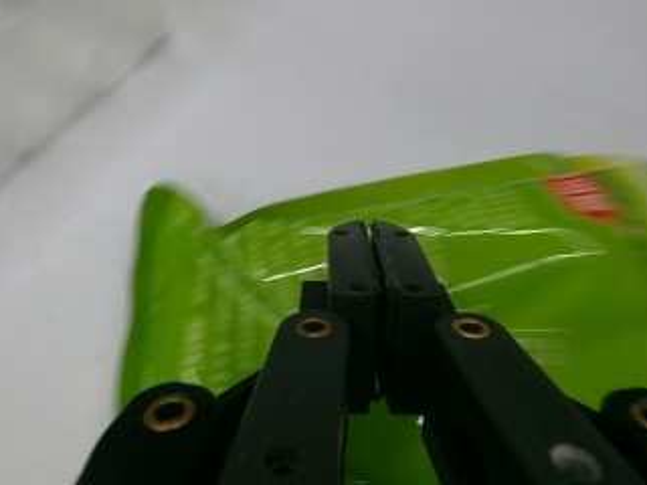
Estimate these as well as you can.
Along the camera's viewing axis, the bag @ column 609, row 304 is fourteen centimetres out.
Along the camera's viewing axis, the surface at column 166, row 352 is thirteen centimetres out.
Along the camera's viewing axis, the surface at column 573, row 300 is fourteen centimetres out.
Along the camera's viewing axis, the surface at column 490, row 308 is fifteen centimetres out.
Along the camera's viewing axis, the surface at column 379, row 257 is nine centimetres out.
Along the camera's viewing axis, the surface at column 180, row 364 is thirteen centimetres out.
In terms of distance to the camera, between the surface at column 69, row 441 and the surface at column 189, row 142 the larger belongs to the surface at column 189, row 142.
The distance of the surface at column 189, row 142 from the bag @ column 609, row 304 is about eighteen centimetres.
